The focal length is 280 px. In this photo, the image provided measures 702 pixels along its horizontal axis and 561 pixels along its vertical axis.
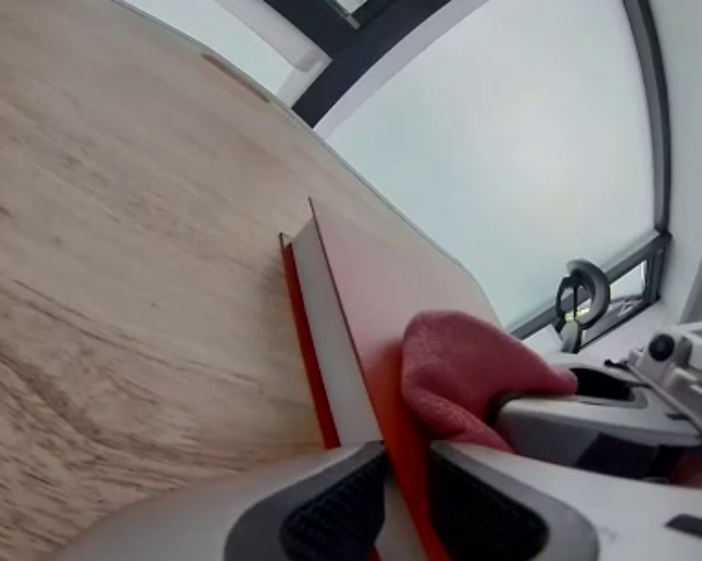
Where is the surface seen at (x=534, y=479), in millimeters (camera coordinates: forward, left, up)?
(54, -49, -55)

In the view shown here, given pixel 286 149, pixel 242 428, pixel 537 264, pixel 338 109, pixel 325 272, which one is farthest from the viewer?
pixel 537 264

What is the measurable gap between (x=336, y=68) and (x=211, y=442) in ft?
2.489

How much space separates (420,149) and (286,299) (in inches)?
32.68

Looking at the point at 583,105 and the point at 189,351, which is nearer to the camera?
the point at 189,351

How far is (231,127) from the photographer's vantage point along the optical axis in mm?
247

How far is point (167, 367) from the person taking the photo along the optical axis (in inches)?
3.78

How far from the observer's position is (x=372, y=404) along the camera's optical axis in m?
0.112

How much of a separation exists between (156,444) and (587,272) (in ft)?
2.476

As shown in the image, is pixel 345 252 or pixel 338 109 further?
pixel 338 109

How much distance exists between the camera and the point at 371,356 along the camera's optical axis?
12.9 centimetres

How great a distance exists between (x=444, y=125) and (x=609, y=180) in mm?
841

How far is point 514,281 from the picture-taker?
126.8cm

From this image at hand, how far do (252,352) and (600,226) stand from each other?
5.281 ft

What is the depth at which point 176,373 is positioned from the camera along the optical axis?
9.7cm

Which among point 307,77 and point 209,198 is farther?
point 307,77

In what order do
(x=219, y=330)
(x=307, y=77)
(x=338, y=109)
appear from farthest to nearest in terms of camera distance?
(x=338, y=109)
(x=307, y=77)
(x=219, y=330)

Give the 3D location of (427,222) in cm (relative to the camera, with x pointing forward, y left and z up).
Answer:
(100.9, -28.4, 22.2)

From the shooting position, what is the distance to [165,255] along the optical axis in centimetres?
12.5

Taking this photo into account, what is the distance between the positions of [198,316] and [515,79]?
1.006m

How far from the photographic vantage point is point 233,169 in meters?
0.208

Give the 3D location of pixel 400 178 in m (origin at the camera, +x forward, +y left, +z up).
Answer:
(0.892, -0.157, 0.341)

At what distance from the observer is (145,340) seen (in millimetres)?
97
